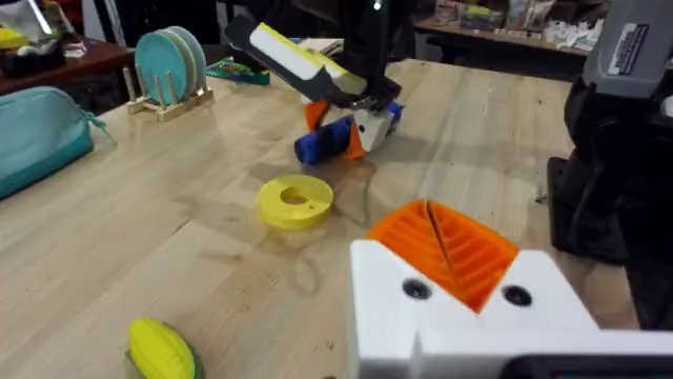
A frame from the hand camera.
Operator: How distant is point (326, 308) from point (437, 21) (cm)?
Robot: 219.4
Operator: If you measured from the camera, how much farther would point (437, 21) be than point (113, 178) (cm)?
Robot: 165.8
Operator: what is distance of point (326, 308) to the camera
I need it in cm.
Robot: 34.4
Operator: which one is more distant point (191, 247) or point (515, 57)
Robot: point (515, 57)
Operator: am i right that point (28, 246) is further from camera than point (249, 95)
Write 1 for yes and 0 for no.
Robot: 0
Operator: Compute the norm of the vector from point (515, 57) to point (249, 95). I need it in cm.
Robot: 163.1
